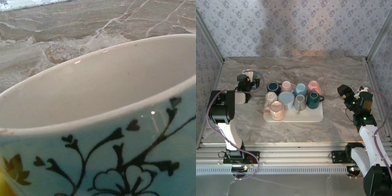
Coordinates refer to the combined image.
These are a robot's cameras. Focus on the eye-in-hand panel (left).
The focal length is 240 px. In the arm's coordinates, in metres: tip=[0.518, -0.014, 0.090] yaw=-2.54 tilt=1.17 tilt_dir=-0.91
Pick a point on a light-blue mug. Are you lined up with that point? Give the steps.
Light-blue mug: pixel (110, 175)
Where the gripper would land, going straight down: (128, 179)
Gap right in the picture ~ 0.000 m
Gap up in the picture ~ -0.011 m
Picture right, in the arm's axes = (cos(yaw), sin(yaw)) = (cos(-2.54), sin(-2.54)) = (-0.824, -0.566)
Picture up, in the arm's axes = (-sin(yaw), cos(yaw)) = (0.566, -0.824)
Move = gap right * picture right + gap up * picture up = 0.000 * (-0.824, -0.566) + (-0.011) * (0.566, -0.824) = (-0.006, 0.009) m
New position = tip + move = (0.518, -0.014) + (-0.006, 0.009) = (0.512, -0.005) m
Length of the move = sqrt((-0.006)**2 + 0.009**2) = 0.011 m
Lined up (within 0.02 m)? 0.011 < 0.02, so yes
